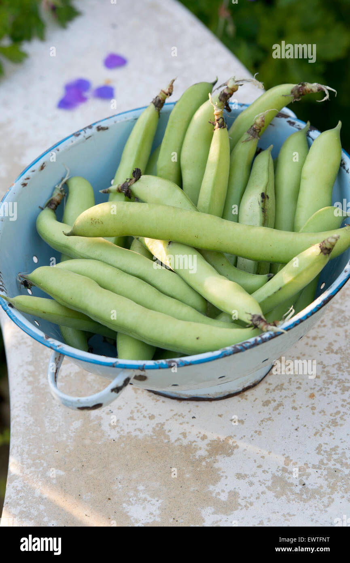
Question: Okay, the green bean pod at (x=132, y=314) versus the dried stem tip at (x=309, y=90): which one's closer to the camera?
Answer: The nearer one is the green bean pod.

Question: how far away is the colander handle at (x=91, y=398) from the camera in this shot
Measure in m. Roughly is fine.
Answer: 0.50 m from the camera.

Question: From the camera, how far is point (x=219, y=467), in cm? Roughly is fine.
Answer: It's roughly 60 cm from the lens.

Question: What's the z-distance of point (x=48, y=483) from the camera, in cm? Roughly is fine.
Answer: 60 cm or so.

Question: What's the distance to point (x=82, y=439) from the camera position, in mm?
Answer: Estimated at 624 mm.

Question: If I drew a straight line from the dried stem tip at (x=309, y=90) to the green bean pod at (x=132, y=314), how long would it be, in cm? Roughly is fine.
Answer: It comes to 24 cm.

